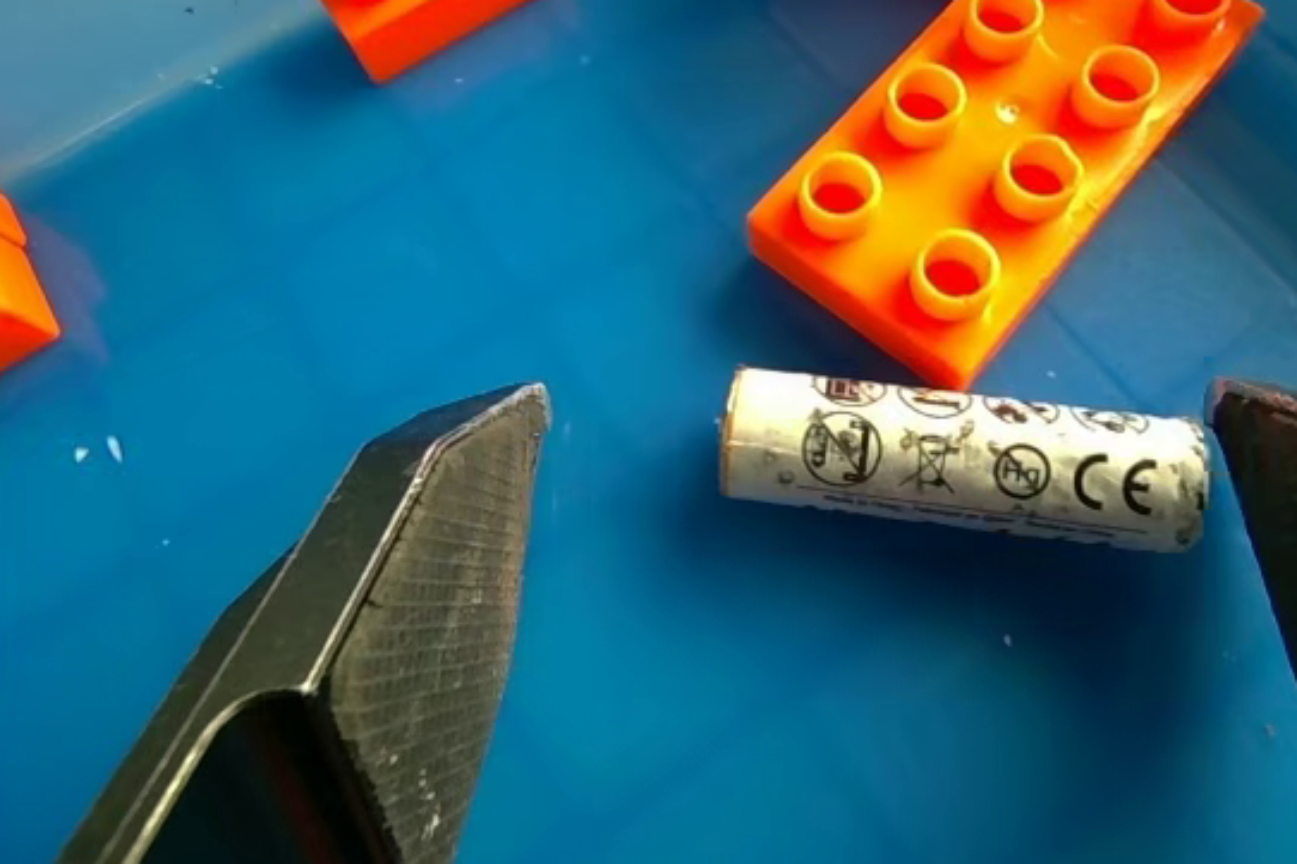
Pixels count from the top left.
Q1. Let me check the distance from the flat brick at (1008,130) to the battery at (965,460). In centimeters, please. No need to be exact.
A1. Around 4 cm.

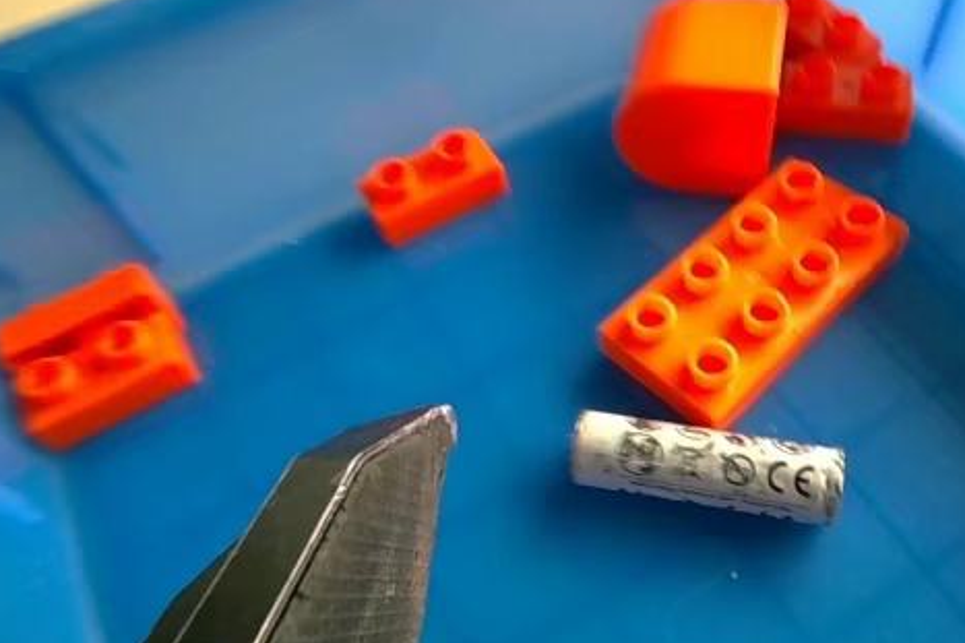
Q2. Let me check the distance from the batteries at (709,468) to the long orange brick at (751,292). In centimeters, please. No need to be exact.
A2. Around 4 cm.

